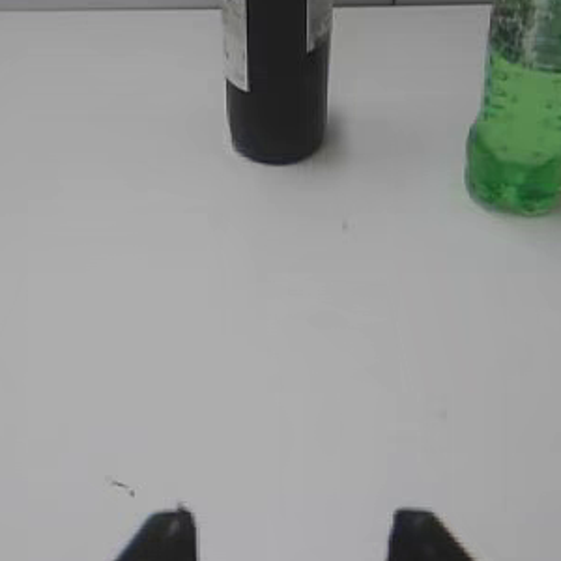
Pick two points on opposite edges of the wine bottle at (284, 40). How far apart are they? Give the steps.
Physical size ≈ 5.7 cm
Endpoints: (223, 40), (330, 40)
Size in pixels = 330 - 223 = 107 px
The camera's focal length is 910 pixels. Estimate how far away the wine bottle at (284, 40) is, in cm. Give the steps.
Distance = focal length · physical size / size in pixels = 910 · 5.7 / 107 = 48.5 cm
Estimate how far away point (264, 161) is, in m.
0.527
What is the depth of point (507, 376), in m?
0.421
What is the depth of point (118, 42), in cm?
60.9
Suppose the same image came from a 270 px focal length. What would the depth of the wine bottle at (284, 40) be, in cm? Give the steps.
Distance = focal length · physical size / size in pixels = 270 · 5.7 / 107 = 14.4 cm
